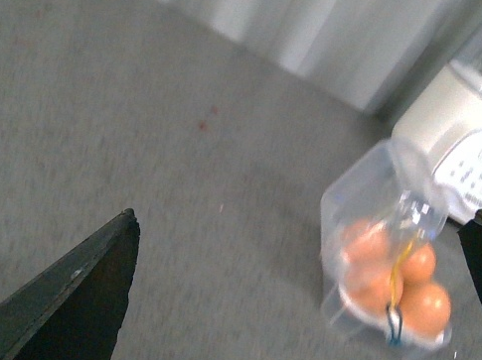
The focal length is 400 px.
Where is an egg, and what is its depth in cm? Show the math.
Position in the image: (424, 303)
Edges: (425, 283), (425, 336)
Size in the image = 336 - 283 = 53 px
Real size ≈ 3.7 cm
Distance = focal length × real size / size in the image = 400 × 3.7 / 53 = 27.9 cm
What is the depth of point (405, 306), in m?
0.29
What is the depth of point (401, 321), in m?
0.27
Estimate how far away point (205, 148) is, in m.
0.42
